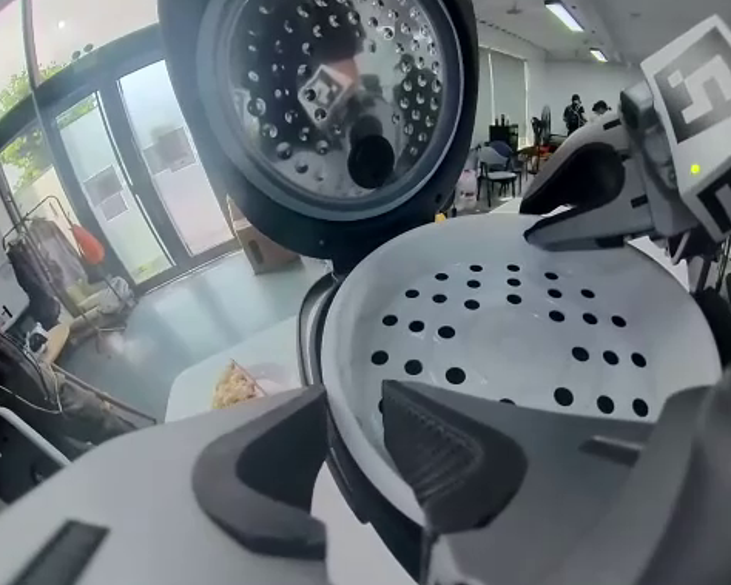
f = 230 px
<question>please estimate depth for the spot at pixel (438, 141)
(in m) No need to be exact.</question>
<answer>Close to 0.19 m.</answer>
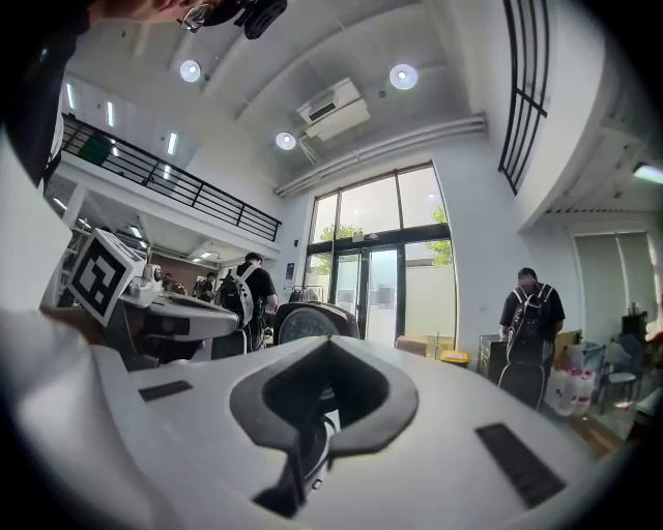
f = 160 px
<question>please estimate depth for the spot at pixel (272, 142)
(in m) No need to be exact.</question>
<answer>Close to 4.20 m.</answer>
